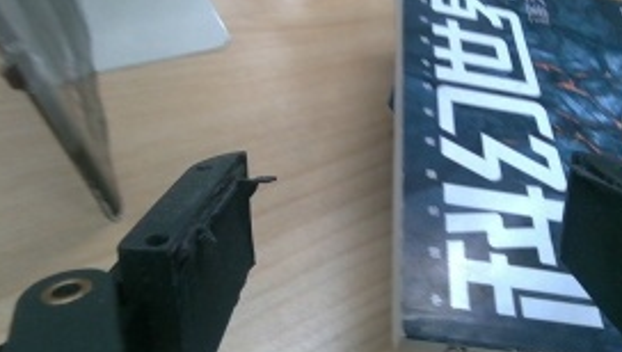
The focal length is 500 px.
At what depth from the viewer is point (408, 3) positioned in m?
0.203

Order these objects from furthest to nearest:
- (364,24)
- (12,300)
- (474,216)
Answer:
1. (364,24)
2. (12,300)
3. (474,216)

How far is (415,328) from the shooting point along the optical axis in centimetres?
11.4

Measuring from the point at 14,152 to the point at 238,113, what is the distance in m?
0.087

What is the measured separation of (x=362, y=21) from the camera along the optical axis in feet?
0.908

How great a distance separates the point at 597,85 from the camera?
0.185 meters

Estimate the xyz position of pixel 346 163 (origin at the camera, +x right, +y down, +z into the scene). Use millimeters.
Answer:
(16, -6, 215)

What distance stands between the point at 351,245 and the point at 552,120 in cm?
8.7

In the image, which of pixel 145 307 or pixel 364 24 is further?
pixel 364 24

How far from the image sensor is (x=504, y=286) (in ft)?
0.402

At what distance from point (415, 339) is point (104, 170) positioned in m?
0.119

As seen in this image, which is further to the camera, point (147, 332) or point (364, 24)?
point (364, 24)

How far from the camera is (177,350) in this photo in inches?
2.75

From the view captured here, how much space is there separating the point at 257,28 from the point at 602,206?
0.213 metres

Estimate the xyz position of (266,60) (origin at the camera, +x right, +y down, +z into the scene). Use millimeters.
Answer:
(-22, -57, 247)

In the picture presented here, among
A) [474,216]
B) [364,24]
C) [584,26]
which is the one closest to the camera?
[474,216]

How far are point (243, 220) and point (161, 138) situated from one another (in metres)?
0.130

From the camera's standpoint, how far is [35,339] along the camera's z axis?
5.9cm

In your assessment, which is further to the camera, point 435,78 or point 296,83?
point 296,83

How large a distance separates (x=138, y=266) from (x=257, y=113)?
16.3 cm

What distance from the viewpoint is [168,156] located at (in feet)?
0.676

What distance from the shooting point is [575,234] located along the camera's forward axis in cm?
8.9

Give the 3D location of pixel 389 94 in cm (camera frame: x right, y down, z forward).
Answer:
(3.9, -4.0, 24.3)
